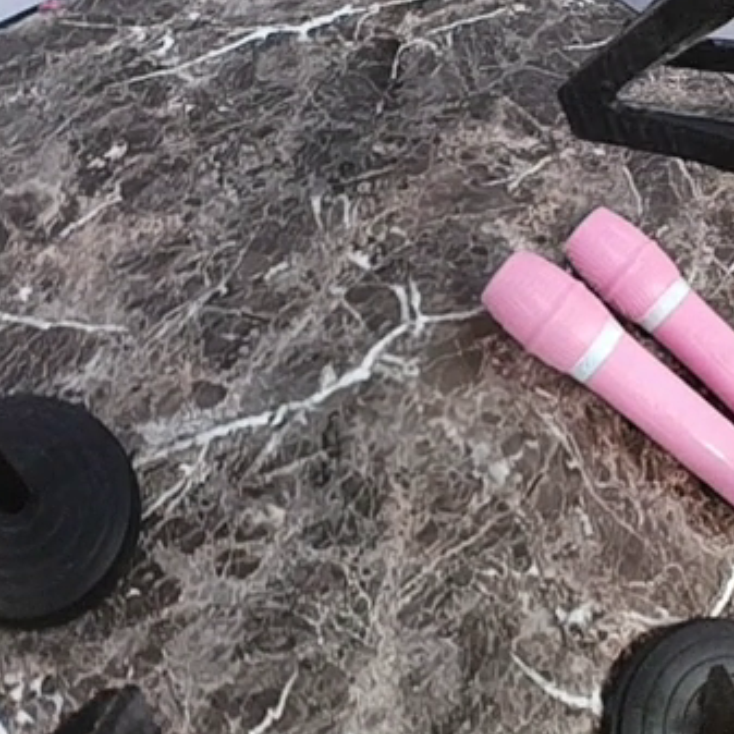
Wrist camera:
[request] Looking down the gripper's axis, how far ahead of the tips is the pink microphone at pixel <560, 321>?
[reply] Roughly 27.5 centimetres.
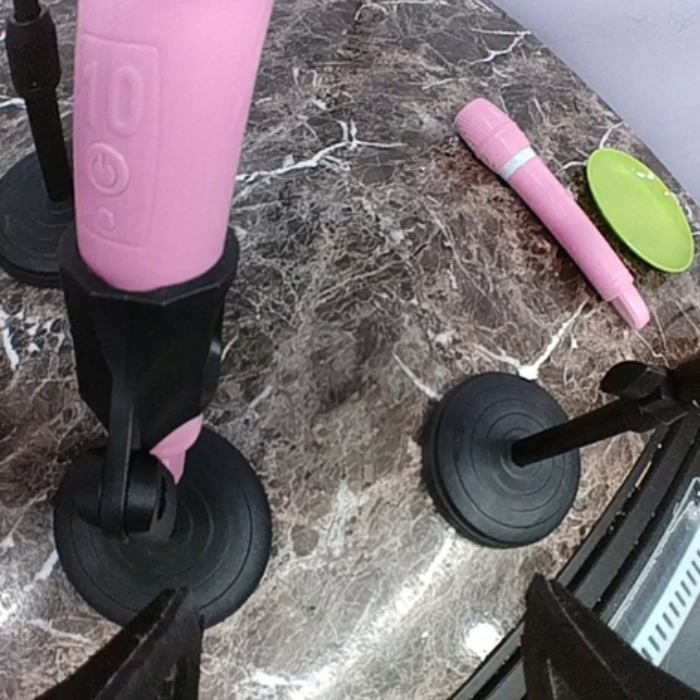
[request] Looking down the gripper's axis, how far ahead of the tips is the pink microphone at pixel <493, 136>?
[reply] Roughly 35.9 centimetres.
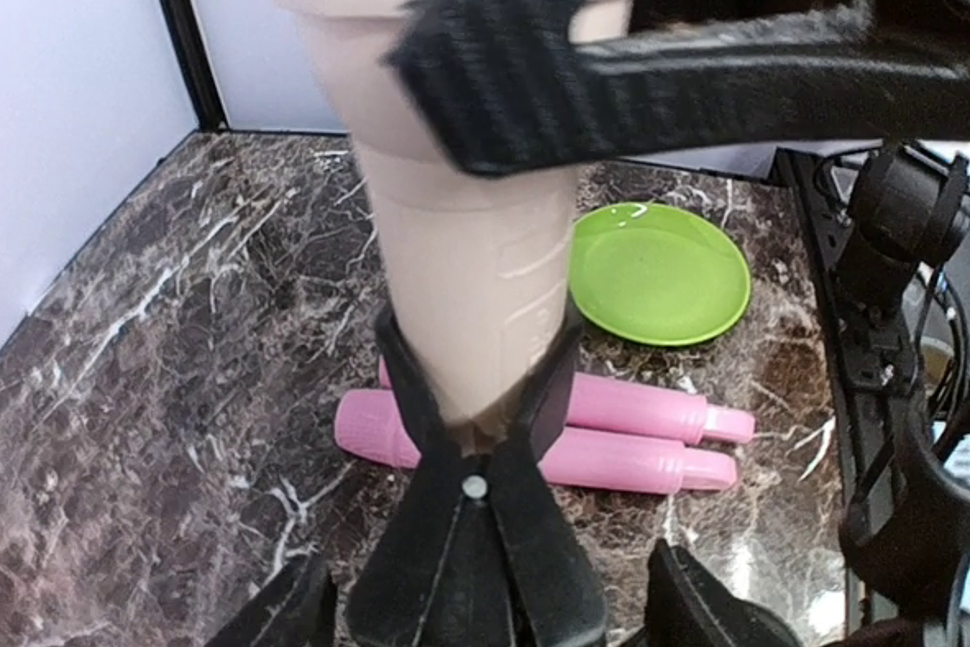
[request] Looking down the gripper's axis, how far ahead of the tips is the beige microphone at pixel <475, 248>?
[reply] Roughly 1.1 centimetres.
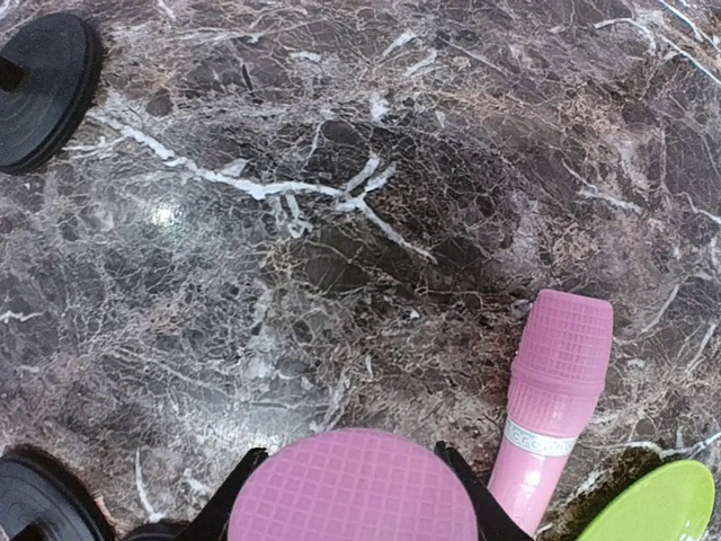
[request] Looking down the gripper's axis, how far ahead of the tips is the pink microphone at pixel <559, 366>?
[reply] Roughly 4.4 centimetres.
